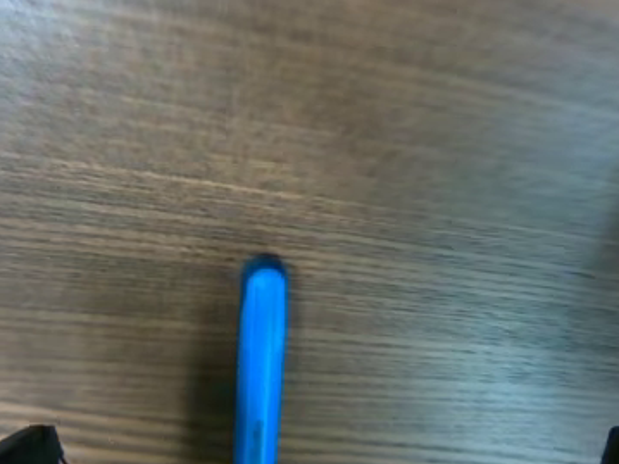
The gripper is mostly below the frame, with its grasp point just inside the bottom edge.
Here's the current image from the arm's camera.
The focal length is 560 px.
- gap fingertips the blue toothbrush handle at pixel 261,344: 1.5 inches.
